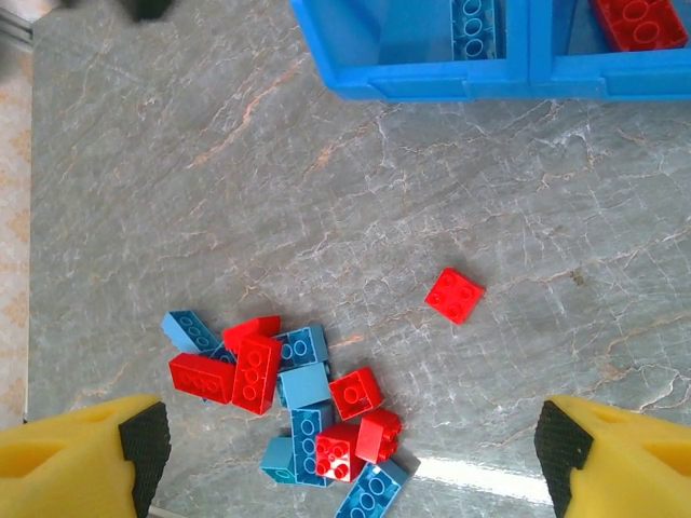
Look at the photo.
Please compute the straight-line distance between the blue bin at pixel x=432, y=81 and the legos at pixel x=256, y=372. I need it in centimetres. 27.6
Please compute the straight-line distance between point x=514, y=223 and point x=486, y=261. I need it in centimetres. 3.4
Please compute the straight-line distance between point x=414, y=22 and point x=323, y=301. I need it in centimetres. 25.4
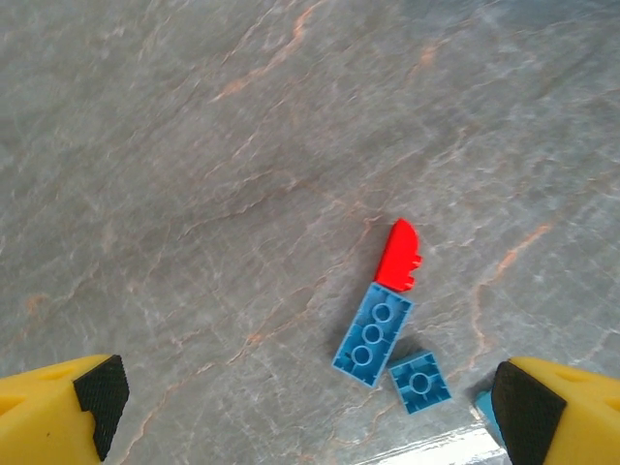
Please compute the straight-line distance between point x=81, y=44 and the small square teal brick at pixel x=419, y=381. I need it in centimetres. 40.1
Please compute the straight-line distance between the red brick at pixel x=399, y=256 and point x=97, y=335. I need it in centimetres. 23.7
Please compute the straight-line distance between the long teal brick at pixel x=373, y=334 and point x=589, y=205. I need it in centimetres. 19.3
